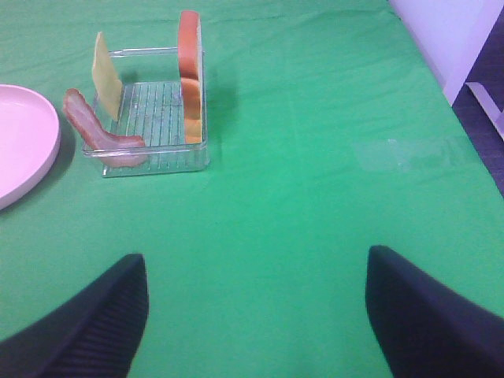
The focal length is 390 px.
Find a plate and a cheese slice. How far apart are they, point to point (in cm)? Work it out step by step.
Plate: at (28, 117), depth ~ 50.8 cm
Cheese slice: at (107, 83), depth ~ 50.5 cm
Difference in the image plane ~ 11.0 cm
Depth difference = 50.8 - 50.5 = 0.3 cm
Straight-line distance = sqrt(difference in the image plane**2 + depth difference**2) = sqrt(11.0**2 + 0.3**2) = 11.0 cm
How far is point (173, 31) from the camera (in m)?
0.652
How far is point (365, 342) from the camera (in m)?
0.341
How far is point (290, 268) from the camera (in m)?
0.385
